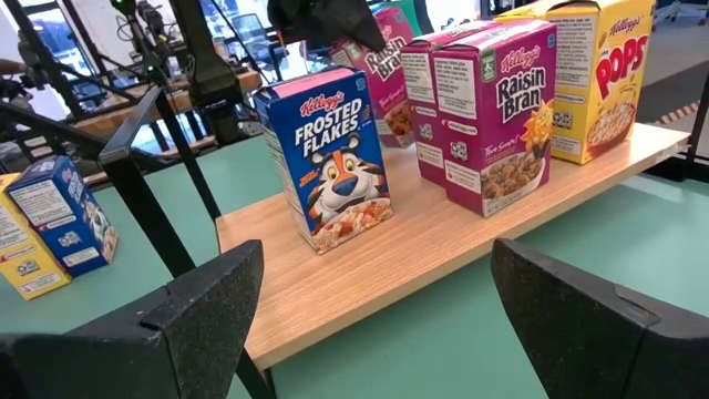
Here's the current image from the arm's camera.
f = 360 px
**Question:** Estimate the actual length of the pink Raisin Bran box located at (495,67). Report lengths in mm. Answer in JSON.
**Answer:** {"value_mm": 123}

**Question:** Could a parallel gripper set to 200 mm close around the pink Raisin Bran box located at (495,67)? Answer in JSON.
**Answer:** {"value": true}

